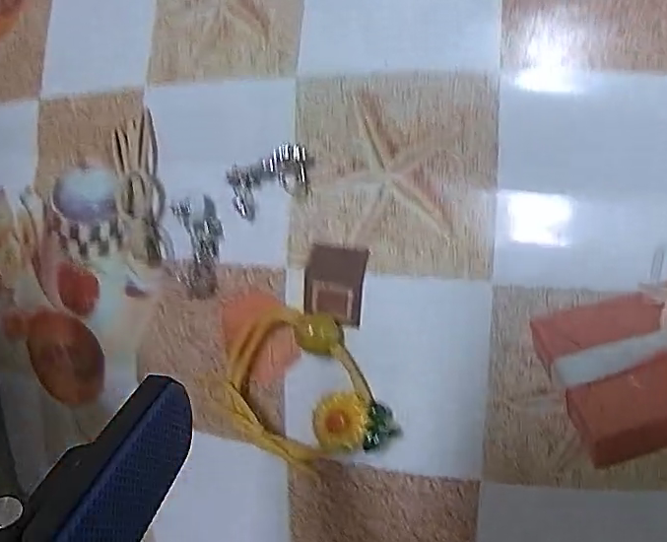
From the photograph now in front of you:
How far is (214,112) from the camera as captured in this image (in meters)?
0.204

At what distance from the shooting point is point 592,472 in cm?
16.4

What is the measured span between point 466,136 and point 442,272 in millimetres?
41

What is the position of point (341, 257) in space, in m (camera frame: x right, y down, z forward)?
(0.002, -0.004, 0.190)

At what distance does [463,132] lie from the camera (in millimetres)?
172

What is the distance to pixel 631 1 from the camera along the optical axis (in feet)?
0.486

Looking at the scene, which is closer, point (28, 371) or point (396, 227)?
point (396, 227)

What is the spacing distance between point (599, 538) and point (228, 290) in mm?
147

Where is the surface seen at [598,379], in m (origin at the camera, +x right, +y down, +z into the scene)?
(0.075, 0.033, 0.162)

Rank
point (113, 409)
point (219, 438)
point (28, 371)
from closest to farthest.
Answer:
point (219, 438) → point (113, 409) → point (28, 371)

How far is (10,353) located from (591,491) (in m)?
0.254

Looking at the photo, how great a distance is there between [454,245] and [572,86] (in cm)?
5.8

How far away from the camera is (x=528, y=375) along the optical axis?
170mm

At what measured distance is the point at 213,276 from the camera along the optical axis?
20.9cm

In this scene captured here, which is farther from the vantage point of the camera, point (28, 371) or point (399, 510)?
point (28, 371)

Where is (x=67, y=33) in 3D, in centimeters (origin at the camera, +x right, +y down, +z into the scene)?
(-12.0, -9.8, 23.2)

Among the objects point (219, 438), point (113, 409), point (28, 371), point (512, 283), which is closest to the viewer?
point (512, 283)

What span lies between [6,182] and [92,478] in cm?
22.1

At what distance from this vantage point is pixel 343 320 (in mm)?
191

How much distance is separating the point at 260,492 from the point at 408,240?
10.7 cm

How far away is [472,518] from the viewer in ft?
0.590

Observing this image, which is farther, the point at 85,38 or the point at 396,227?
the point at 85,38

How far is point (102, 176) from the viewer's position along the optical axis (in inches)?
8.96
